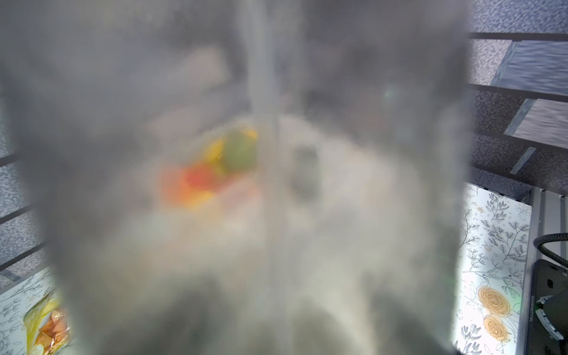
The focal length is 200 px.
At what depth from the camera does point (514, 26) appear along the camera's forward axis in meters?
0.377

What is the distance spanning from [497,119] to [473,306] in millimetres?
395

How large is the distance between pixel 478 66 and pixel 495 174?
0.255 m

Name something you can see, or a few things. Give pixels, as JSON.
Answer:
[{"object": "pale straight dip tube", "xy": [264, 92]}]

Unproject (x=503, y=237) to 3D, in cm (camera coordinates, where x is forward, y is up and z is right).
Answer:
(38.1, -10.9, 41.3)

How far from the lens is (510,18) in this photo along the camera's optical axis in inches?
14.82

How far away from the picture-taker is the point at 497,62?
41.4cm

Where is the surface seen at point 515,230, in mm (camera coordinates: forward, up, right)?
(387, -100, 445)

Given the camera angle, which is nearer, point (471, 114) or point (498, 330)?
point (498, 330)

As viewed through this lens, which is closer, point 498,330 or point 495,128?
point 498,330

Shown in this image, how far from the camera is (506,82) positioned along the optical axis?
1.371 ft

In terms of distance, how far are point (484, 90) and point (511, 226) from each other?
27.8 centimetres

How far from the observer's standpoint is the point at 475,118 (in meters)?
0.481

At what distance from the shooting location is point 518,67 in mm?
398

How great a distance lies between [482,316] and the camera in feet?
0.972

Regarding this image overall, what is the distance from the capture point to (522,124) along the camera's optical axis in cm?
43.1

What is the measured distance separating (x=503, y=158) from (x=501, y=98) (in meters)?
0.140
